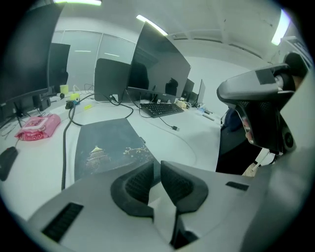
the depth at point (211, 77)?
approximately 1921 millimetres
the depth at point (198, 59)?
approximately 1989 millimetres
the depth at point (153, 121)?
approximately 356 millimetres
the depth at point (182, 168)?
approximately 78 millimetres
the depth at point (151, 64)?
approximately 349 millimetres
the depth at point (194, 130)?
approximately 370 millimetres
